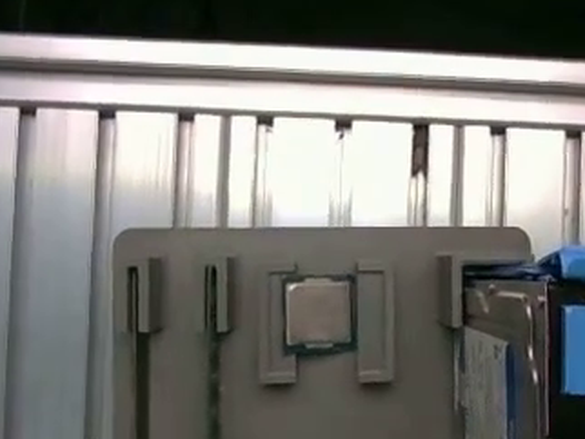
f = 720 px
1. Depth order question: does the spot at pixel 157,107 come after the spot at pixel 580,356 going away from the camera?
Yes
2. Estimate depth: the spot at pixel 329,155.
14.5 in from the camera.
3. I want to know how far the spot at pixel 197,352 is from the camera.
I'd estimate 14.0 in.
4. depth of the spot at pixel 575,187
The depth is 14.2 in.
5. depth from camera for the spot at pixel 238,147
14.6 in or so.
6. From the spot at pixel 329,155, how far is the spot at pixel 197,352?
Best guess: 4.7 in.
